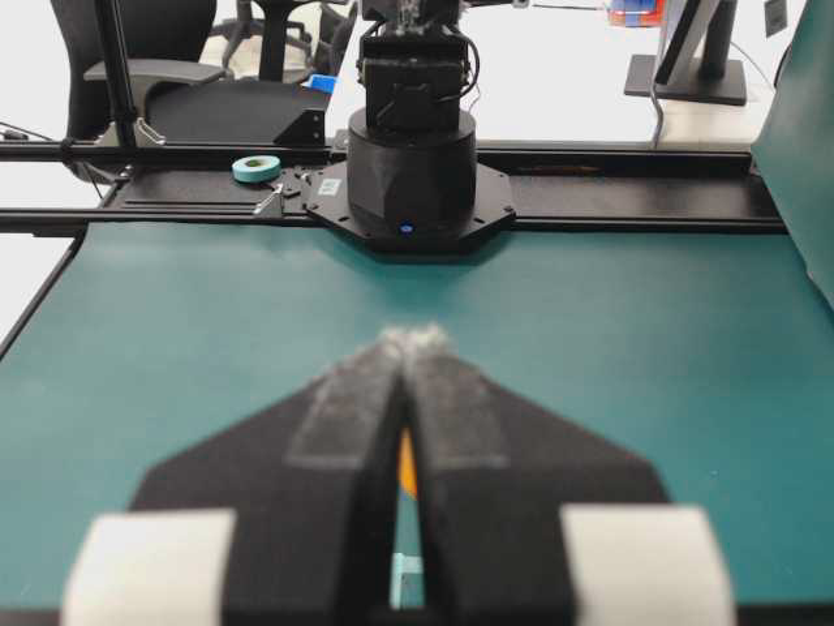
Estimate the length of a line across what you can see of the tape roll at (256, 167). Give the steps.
Actual size ~ 5.1 cm
Edge pixels: (231, 170), (280, 170)
Size in pixels = 280 - 231 = 49 px
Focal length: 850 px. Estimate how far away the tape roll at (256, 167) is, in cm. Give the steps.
Depth = focal length * actual size / size in pixels = 850 * 5.1 / 49 = 88.5 cm
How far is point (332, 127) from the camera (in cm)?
98.5
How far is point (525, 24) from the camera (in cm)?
147.6
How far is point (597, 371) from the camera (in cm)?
63.0
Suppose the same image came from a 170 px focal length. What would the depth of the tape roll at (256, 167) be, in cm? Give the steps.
Depth = focal length * actual size / size in pixels = 170 * 5.1 / 49 = 17.7 cm
